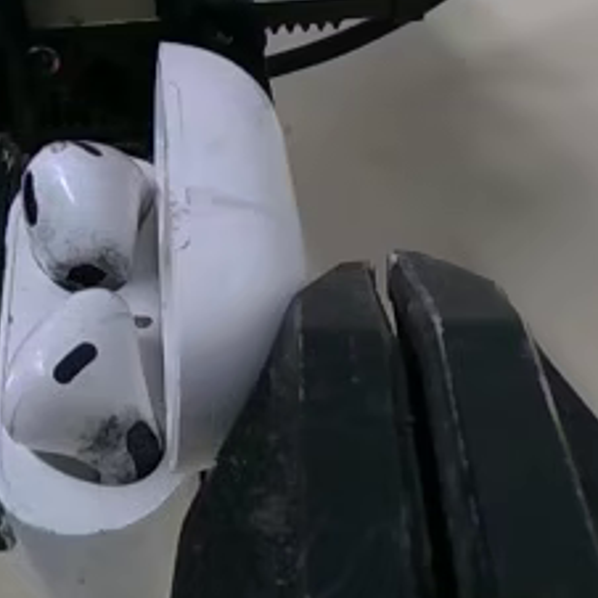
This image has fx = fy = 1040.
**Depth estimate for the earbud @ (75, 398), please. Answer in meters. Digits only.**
0.09

